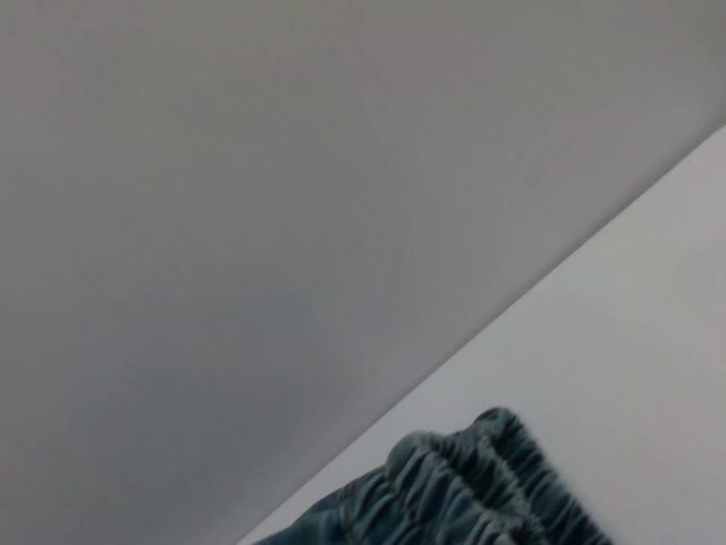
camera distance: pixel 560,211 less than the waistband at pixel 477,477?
no
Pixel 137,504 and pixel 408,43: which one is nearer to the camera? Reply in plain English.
Of pixel 137,504 and pixel 408,43, the camera is closer to pixel 408,43.
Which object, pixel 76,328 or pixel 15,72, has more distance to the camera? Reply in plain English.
In this photo, of pixel 76,328 and pixel 15,72, the more distant one is pixel 76,328.
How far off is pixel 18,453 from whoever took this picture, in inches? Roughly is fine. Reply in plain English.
The camera is separated from pixel 18,453 by 13 inches.
